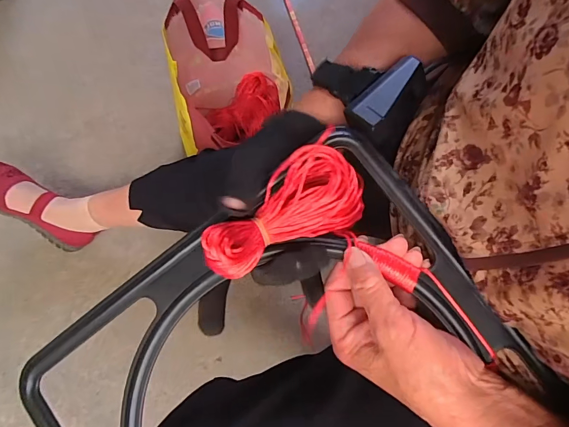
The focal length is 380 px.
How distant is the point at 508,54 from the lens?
0.221 meters

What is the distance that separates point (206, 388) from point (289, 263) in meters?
0.206

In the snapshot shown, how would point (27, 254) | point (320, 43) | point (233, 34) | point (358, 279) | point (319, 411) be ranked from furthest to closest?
point (320, 43) > point (27, 254) > point (233, 34) > point (319, 411) > point (358, 279)

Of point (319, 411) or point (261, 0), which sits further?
point (261, 0)

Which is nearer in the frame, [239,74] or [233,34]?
[233,34]

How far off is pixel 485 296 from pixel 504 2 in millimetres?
221

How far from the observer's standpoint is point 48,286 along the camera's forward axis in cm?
80.3

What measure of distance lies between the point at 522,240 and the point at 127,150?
0.804 m

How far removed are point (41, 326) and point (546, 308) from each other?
89.3cm

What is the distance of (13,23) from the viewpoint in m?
0.925

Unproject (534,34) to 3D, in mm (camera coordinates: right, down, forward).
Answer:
(130, -93, 196)

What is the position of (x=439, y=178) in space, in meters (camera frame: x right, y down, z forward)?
(0.113, -0.025, 0.276)

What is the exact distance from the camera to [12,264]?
0.803 meters

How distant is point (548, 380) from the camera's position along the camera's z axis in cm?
26.2

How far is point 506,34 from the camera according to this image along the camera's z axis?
0.739ft

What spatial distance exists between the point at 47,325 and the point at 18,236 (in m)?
0.198

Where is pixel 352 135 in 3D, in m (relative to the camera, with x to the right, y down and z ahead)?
(0.051, -0.058, 0.283)

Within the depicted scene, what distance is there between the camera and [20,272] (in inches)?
31.64

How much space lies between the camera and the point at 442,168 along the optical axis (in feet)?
0.907

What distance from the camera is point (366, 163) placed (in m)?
0.283

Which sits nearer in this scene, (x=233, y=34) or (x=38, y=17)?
(x=233, y=34)

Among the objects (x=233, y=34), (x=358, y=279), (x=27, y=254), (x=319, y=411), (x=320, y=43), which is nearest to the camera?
(x=358, y=279)

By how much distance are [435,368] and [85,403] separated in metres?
0.756
